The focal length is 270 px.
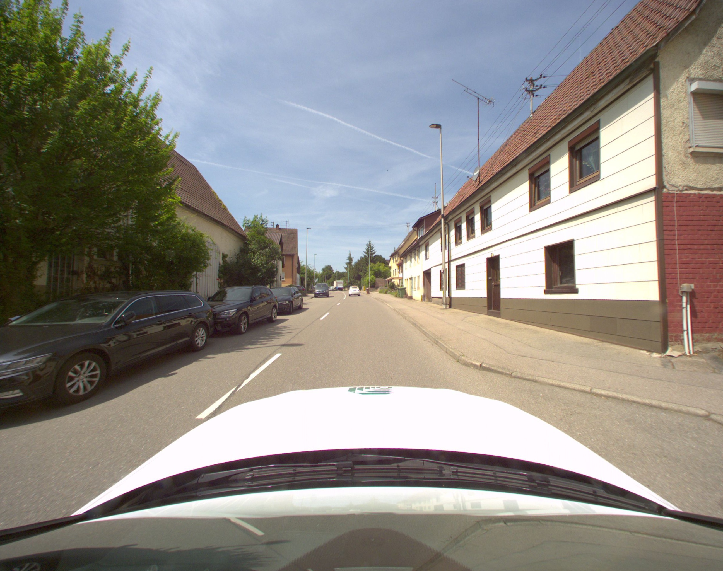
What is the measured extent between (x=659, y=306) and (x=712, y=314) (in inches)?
40.8

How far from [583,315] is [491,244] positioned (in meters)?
4.79

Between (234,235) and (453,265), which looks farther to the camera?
(234,235)

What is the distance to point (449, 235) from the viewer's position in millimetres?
14954

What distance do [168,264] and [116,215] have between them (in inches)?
187

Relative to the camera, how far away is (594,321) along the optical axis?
602 cm

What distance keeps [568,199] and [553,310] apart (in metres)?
2.82

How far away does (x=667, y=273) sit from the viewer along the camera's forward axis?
4.81m

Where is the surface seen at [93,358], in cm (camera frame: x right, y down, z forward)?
(-385, 104, 381)

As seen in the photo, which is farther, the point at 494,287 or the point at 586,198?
the point at 494,287

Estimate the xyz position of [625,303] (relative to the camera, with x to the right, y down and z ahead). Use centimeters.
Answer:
(509, 38, 532)

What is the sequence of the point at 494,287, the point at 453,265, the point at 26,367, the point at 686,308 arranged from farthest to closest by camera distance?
the point at 453,265 → the point at 494,287 → the point at 686,308 → the point at 26,367

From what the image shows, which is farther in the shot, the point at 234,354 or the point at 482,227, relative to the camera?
the point at 482,227

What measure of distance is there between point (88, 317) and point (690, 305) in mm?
11212

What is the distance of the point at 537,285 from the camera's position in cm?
791

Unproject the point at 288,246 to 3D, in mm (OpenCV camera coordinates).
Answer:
(-13916, -6583, 48459)

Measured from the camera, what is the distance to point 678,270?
4801 millimetres

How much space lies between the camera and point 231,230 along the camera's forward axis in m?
18.8

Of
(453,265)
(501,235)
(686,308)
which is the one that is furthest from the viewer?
(453,265)

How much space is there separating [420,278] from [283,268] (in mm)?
31142

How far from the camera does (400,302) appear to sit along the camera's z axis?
841 inches

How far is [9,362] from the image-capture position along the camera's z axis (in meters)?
3.10

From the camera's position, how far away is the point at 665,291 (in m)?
4.80
